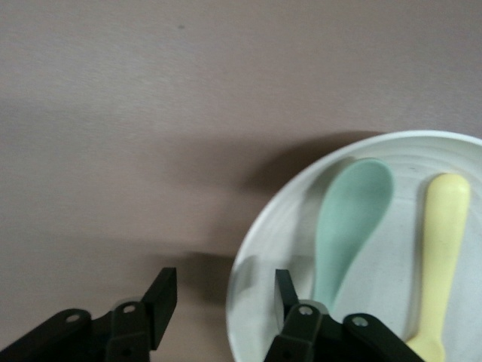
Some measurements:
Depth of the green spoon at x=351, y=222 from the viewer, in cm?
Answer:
17.2
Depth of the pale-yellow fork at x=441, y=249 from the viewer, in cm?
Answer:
17.9
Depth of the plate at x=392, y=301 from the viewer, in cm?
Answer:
19.0
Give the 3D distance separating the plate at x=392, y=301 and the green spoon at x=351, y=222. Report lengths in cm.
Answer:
6.6
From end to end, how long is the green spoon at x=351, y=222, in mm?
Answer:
78
